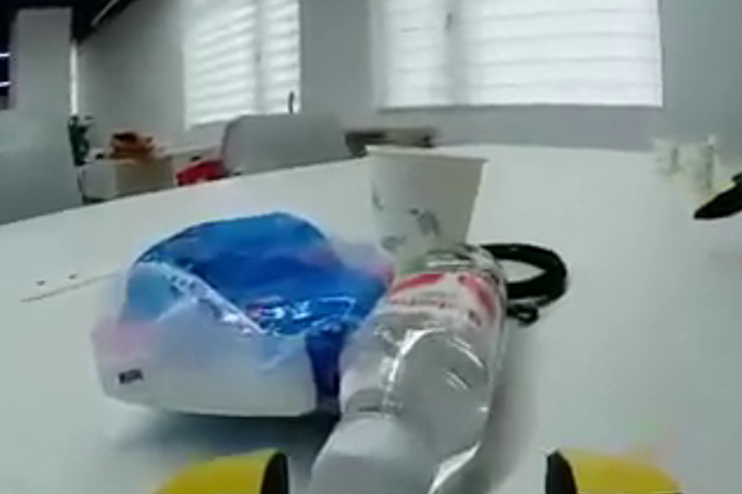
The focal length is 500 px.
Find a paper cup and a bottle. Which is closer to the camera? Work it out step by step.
Paper cup: at (424, 193), depth ≈ 28.4 cm
Bottle: at (420, 368), depth ≈ 15.2 cm
Depths: 15.2 < 28.4
Closer: bottle
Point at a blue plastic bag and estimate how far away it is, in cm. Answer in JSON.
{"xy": [232, 317], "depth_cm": 15.3}
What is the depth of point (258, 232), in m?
0.232
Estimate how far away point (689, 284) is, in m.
0.353
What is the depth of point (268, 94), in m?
3.536
